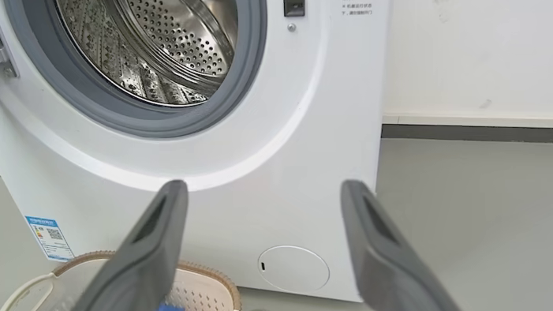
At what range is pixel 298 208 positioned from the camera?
0.545 metres

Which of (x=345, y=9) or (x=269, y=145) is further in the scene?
(x=269, y=145)

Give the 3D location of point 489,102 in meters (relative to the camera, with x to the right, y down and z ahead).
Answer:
(0.532, -0.133, 1.013)

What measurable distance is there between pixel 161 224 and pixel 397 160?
0.989m

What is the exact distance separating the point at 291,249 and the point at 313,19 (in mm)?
332

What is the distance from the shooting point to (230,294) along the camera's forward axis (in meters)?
0.513

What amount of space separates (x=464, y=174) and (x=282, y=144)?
63.6 cm

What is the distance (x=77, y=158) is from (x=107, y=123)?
8.4 cm

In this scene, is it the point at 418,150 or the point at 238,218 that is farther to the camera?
the point at 418,150

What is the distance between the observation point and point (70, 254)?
0.717 m

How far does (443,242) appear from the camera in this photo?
77.2cm

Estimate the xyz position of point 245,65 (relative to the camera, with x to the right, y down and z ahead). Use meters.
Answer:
(-0.038, -0.107, 0.470)

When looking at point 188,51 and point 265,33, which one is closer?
point 265,33

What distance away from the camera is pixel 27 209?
670 millimetres

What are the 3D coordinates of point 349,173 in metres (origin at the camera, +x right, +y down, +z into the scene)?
(0.090, 0.022, 0.496)

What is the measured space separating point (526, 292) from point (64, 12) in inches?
33.67

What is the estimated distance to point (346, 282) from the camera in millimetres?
608

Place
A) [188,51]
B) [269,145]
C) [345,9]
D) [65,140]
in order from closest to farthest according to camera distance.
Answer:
[345,9]
[269,145]
[65,140]
[188,51]

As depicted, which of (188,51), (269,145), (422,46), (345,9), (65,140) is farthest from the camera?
(422,46)

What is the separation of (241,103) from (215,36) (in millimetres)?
397

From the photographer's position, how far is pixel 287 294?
68.8 centimetres

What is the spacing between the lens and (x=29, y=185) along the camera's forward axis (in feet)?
2.085

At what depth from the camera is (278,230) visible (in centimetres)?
57.5
